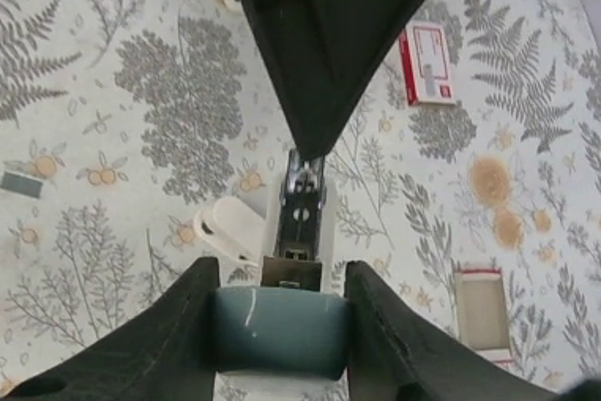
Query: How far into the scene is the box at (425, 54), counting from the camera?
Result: 48.3 centimeters
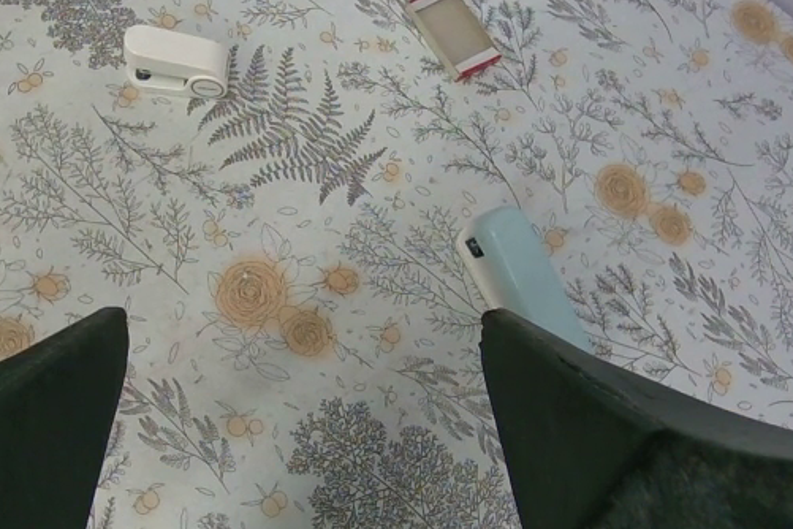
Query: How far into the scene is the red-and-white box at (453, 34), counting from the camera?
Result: 44.2 centimeters
